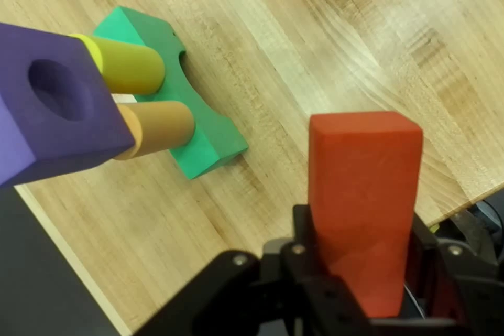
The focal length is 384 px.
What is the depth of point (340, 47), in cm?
35.2
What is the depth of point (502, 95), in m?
0.327
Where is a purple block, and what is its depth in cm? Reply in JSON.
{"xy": [1, 100], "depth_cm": 17.8}
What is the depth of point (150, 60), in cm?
30.2
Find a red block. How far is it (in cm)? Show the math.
Position in the image: (365, 167)
Endpoints: (311, 213), (414, 215)
Apparent span = √((414 - 311)² + (215 - 213)²) = 103 px
True span ≈ 3.8 cm
Distance from the camera = focal length × true span / apparent span = 384 × 3.8 / 103 = 14.2 cm
